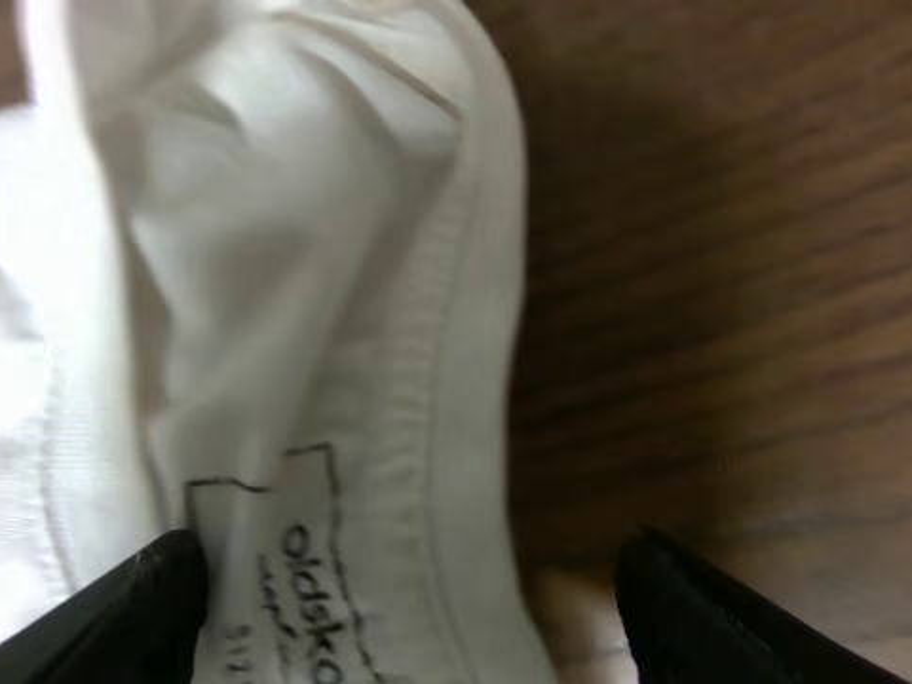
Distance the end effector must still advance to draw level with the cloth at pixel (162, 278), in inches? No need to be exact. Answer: Looks like 1 inch.
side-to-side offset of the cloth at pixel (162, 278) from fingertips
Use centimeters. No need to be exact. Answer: For the cloth at pixel (162, 278): 4 centimeters to the left.
